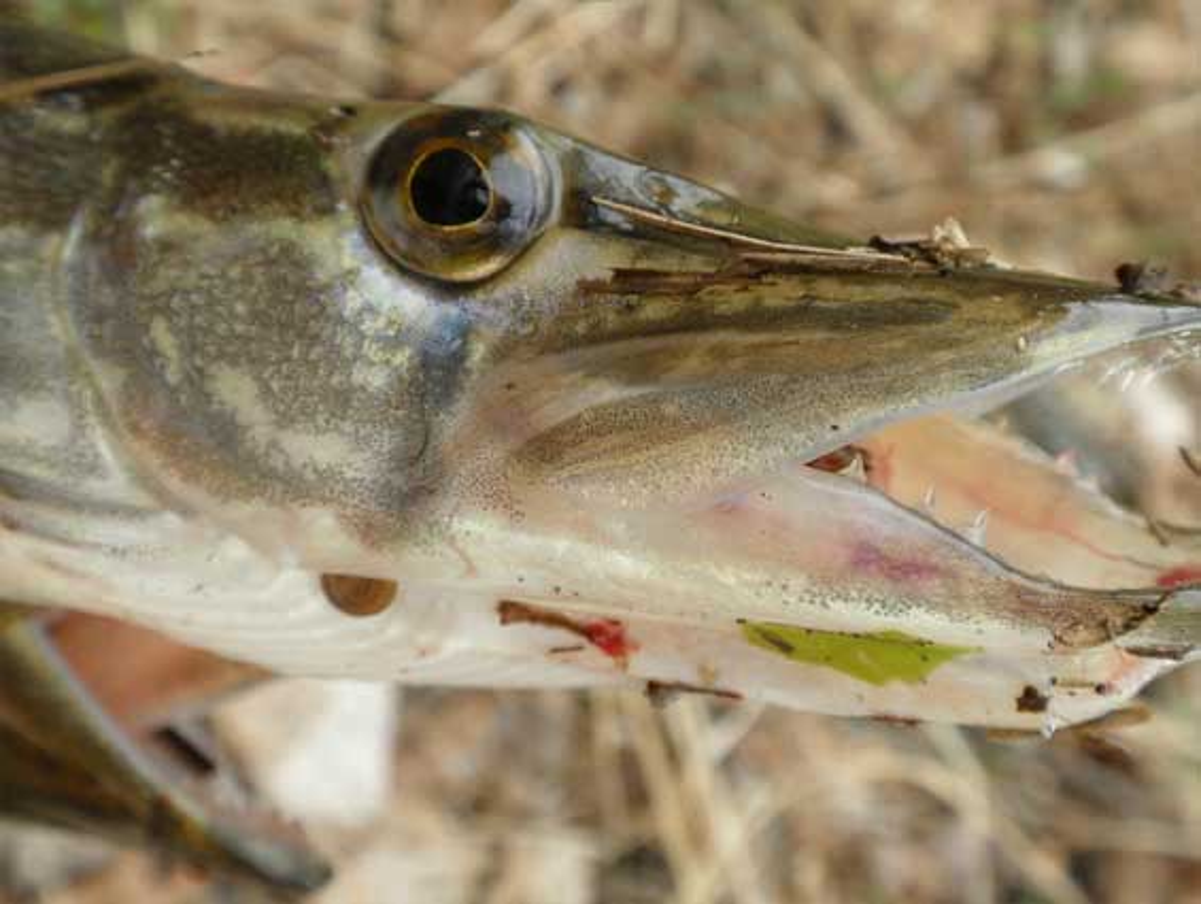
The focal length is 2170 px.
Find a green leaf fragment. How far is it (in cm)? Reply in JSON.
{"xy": [857, 651], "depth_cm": 19.4}
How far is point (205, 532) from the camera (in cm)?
20.2
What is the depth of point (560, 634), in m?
0.20
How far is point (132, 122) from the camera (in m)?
0.21
